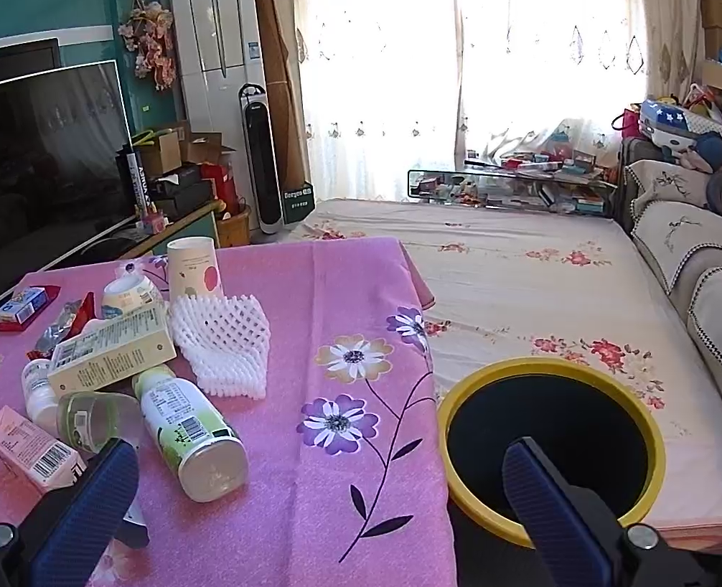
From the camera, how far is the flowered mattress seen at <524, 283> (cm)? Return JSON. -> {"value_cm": 166.1}
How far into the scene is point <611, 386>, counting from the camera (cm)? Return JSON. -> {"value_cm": 41.7}
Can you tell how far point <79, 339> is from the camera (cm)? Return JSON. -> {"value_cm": 36.1}
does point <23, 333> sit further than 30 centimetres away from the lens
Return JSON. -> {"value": true}
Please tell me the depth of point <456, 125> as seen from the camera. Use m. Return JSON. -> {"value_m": 2.746}
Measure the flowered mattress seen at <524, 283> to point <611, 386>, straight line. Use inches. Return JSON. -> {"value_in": 51.4}
